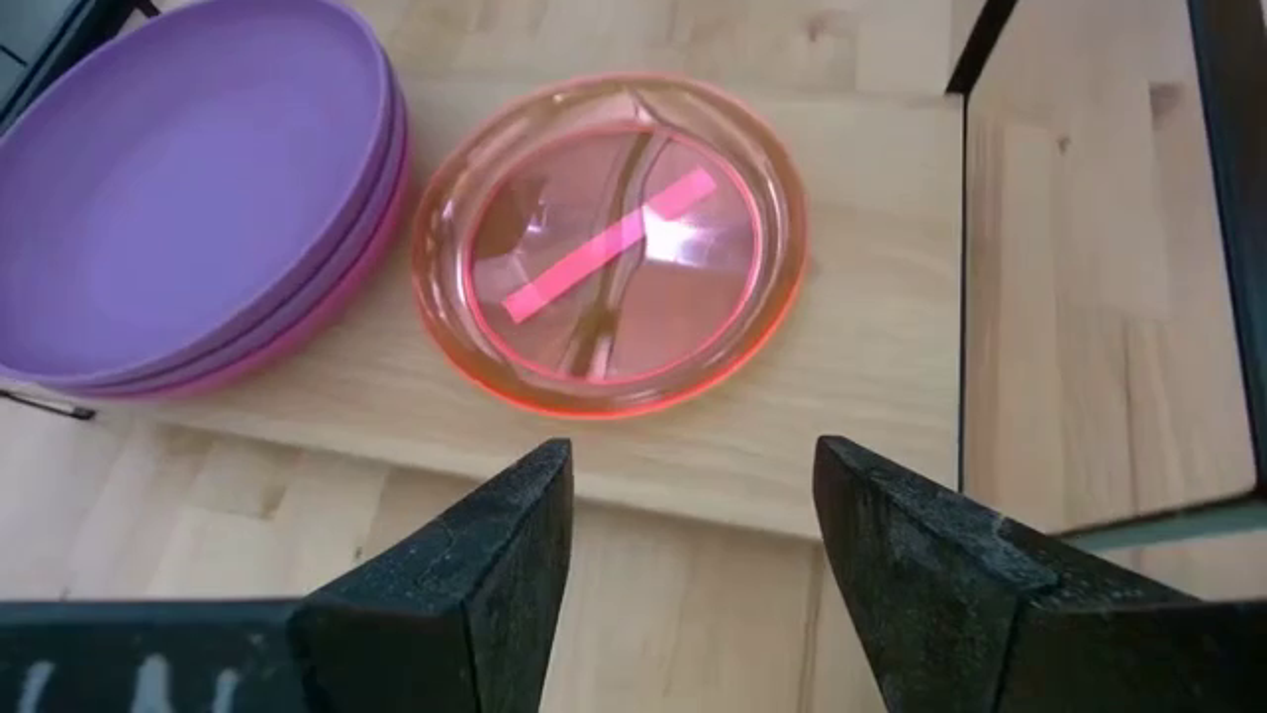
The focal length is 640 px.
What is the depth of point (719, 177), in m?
0.265
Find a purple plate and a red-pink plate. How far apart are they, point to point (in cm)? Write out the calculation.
Purple plate: at (194, 151), depth: about 30.3 cm
Red-pink plate: at (608, 228), depth: about 26.7 cm
Gap across the image: about 20.5 cm
Depth gap = 30.3 - 26.7 = 3.6 cm
Straight-line distance = sqrt(gap across the image^2 + depth gap^2) = sqrt(20.5^2 + 3.6^2) = 20.8 cm
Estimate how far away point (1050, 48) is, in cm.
33.5
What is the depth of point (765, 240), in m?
0.246
